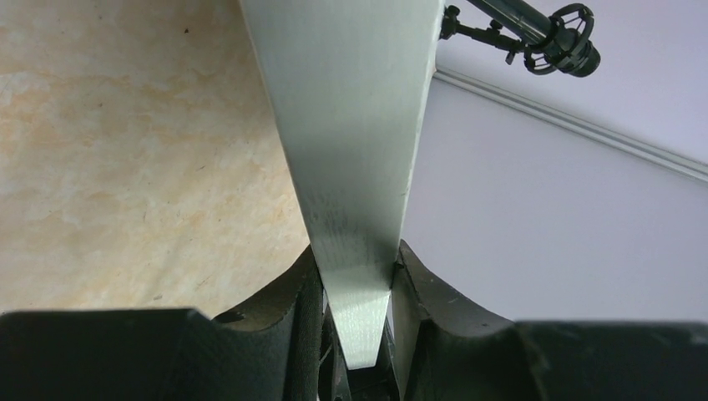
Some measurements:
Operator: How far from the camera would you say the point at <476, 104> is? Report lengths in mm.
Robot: 967 millimeters
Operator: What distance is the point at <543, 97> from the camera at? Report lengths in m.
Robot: 0.878 meters
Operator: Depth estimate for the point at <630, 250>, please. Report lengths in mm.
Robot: 830 millimeters
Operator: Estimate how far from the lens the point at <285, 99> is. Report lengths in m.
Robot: 0.066 meters
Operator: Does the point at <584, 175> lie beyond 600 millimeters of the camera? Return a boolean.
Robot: true
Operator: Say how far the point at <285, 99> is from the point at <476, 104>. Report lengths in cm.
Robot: 98.8 centimeters
